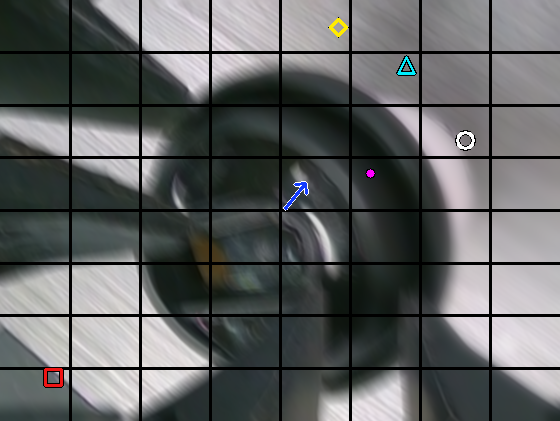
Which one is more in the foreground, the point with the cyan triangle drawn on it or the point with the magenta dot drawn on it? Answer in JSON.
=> {"result": "point with the magenta dot drawn on it"}
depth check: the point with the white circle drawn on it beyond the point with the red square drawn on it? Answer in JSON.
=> {"result": false}
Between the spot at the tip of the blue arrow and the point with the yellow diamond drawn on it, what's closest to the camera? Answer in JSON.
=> {"result": "spot at the tip of the blue arrow"}
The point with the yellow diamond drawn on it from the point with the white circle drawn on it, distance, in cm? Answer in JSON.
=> {"result_cm": 7.2}
